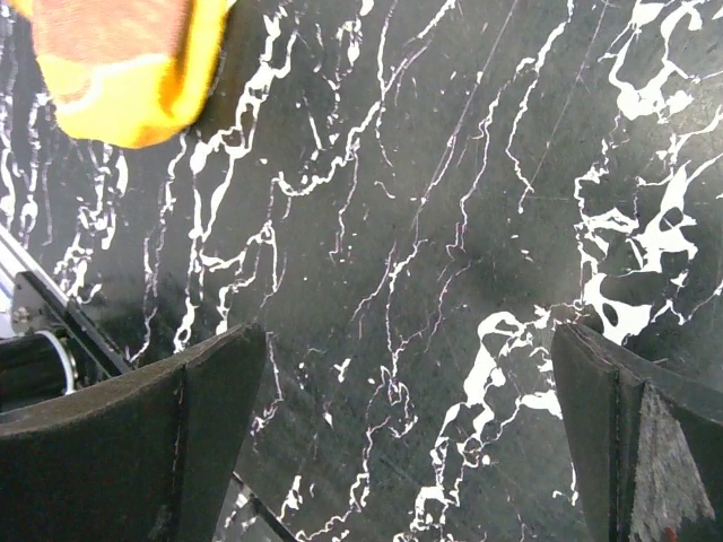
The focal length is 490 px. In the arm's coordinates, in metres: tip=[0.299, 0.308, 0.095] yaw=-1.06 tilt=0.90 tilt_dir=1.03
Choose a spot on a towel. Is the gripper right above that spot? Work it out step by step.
Towel: at (125, 51)
Going straight down, the gripper lands at: (505, 295)
Offset right in the image ≈ -0.196 m
Offset up in the image ≈ 0.120 m
Image right, in the arm's axes = (cos(yaw), sin(yaw)) = (cos(-1.06), sin(-1.06)) = (0.489, -0.872)
Image up, in the arm's axes = (-sin(yaw), cos(yaw)) = (0.872, 0.489)
Move = offset right · image right + offset up · image up = -0.196 · (0.489, -0.872) + 0.120 · (0.872, 0.489) = (0.009, 0.230) m
New position = tip + move = (0.299, 0.308) + (0.009, 0.230) = (0.308, 0.538) m
Length of the move = √(0.009² + 0.230²) = 0.230 m
Lined up (within 0.02 m)? 0.230 ≥ 0.02, so no
